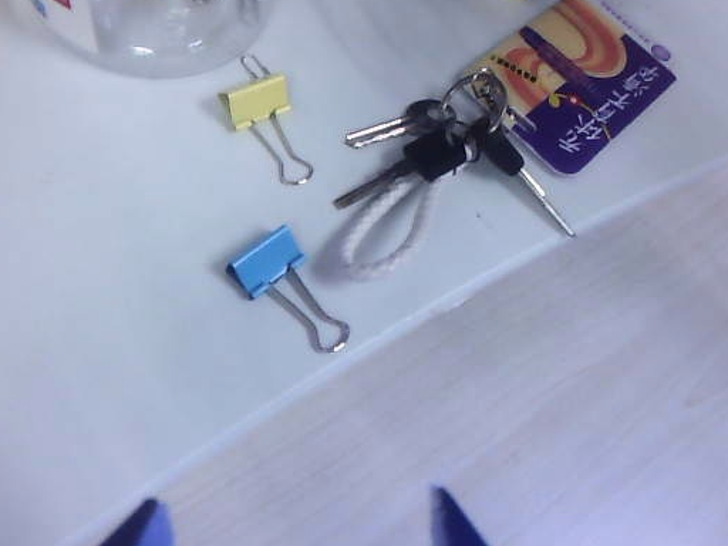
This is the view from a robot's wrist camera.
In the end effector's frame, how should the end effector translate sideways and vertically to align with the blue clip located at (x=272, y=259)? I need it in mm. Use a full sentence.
To line the gripper up with the blue clip located at (x=272, y=259) in its own frame, it should move 24 mm left and 34 mm down.

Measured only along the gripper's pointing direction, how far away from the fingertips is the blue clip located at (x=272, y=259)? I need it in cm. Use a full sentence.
Measured along the approach axis, the fingertips are short of the blue clip located at (x=272, y=259) by 13.6 cm.

